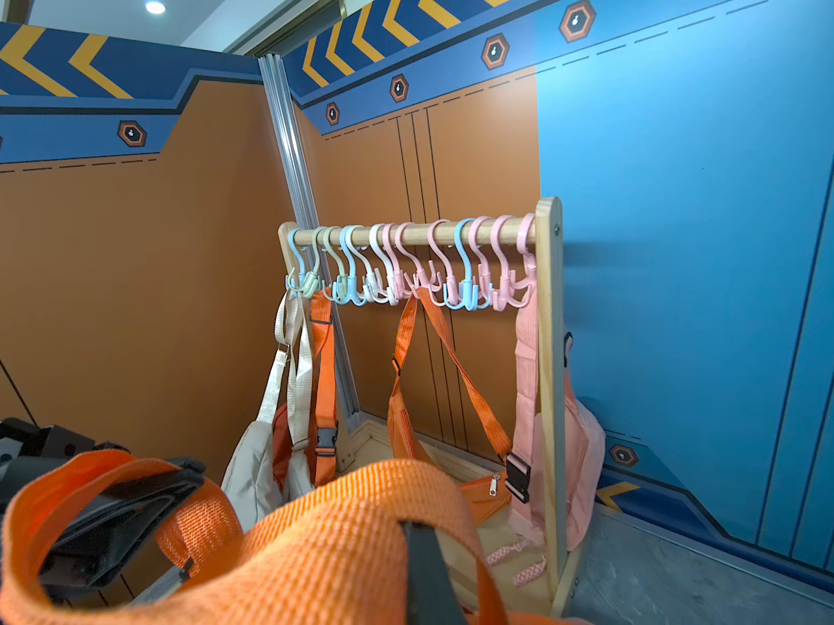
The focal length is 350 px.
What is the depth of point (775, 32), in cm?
38.8
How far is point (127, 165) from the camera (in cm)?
65.1
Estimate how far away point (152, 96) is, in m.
0.67
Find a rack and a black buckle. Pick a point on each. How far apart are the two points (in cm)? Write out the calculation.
Rack: at (546, 228), depth ≈ 37.4 cm
Black buckle: at (518, 470), depth ≈ 52.4 cm
Difference across the image ≈ 30.6 cm
Depth difference = 52.4 − 37.4 = 15.0 cm
Total distance = √(difference across the image² + depth difference²) = √(30.6² + 15.0²) = 34.1 cm
